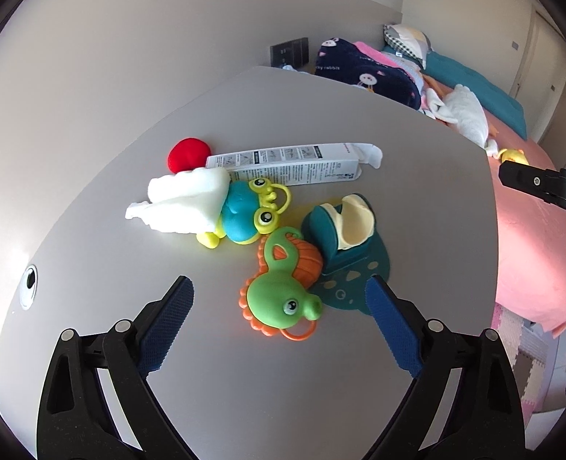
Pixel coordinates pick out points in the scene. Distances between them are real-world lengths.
distance between the spot at (246, 110) and the spot at (266, 236) = 216 mm.
shallower of the spot at (343, 49) and the spot at (360, 326) = The spot at (360, 326).
deeper of the spot at (461, 241) and the spot at (416, 330) = The spot at (461, 241).
depth of the spot at (246, 110) = 285 mm.
depth at the spot at (266, 236) = 165 mm.
the spot at (270, 412) distance from the spot at (360, 326) = 88 mm.
